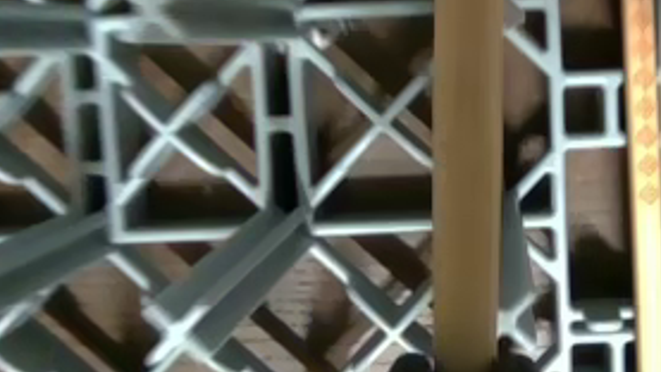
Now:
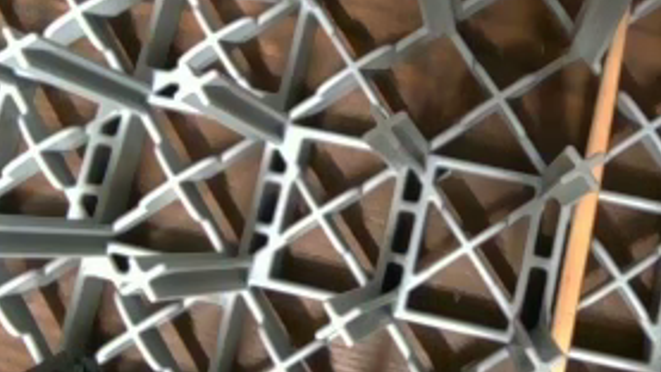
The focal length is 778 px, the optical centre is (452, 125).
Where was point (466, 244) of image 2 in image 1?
[175, 126]
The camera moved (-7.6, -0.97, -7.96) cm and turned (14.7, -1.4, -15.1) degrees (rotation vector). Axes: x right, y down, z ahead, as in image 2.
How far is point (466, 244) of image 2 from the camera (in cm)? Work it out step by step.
Match in image 1: (175, 126)
Lens distortion: small
Corrected for the turn = (175, 126) rotated by (-14.7, 1.4, 15.1) degrees = (173, 255)
Shift in x = 173 - 466 = -293 px
Pixels from centre = 173 - 452 = -279 px
Depth = (focal length * move right - pixels from centre * move ahead) / shift = (778 * (-7.6) - (-279) * (-7.96)) / (-293) = (-5912.8 - 2220.84) / (-293) = -8133.64 / (-293) = 27.8 cm
